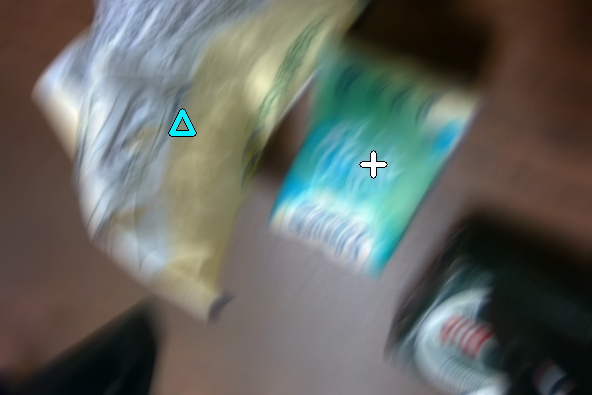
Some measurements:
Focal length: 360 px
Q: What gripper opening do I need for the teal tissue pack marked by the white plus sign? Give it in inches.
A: ~1.7 in
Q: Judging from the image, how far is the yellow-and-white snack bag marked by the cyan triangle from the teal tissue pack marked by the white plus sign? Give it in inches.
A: ~2.4 in
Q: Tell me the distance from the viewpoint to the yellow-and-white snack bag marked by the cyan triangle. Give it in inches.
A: ~4.2 in
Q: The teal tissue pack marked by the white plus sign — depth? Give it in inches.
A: ~4.6 in
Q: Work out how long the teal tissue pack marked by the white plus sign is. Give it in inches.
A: ~2.8 in
